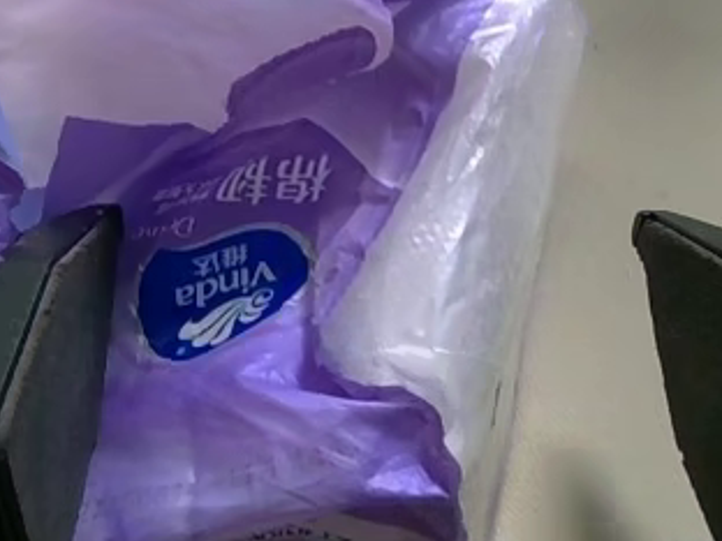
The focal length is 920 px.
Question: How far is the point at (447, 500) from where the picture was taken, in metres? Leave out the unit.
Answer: 0.091

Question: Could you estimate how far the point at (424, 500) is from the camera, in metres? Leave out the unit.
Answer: 0.090

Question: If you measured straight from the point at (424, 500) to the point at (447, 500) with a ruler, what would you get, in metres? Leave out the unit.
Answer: 0.002

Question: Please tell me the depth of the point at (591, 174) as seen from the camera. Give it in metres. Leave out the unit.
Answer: 0.174

